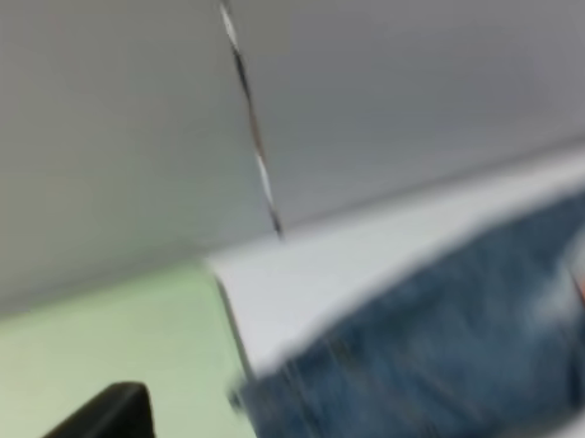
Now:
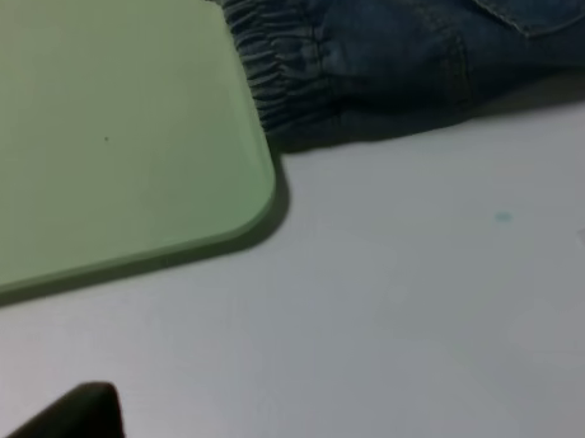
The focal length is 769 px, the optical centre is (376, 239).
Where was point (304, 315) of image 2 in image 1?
out of view
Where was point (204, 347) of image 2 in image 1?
out of view
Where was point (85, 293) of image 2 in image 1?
out of view
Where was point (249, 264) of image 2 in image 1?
out of view
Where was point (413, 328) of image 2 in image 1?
out of view
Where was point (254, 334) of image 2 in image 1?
out of view
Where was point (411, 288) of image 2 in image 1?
out of view
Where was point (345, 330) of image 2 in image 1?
out of view
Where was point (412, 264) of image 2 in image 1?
out of view
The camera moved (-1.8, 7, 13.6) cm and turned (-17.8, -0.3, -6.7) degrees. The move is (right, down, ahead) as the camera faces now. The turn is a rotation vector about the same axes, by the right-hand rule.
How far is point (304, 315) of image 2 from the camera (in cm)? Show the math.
Match in image 1: out of view, so can't triangulate
Depth by eye ≈ 32.5 cm
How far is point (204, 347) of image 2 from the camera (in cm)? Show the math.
Match in image 1: out of view, so can't triangulate
Depth by eye ≈ 31.5 cm
